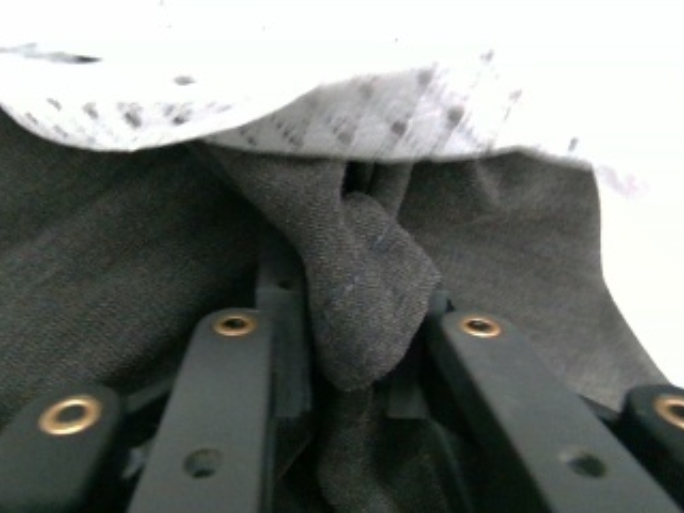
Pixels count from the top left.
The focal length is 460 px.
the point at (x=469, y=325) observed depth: 7.8 centimeters.
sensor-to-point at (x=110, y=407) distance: 5.8 centimeters.
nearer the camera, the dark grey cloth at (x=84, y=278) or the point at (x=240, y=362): The point at (x=240, y=362).
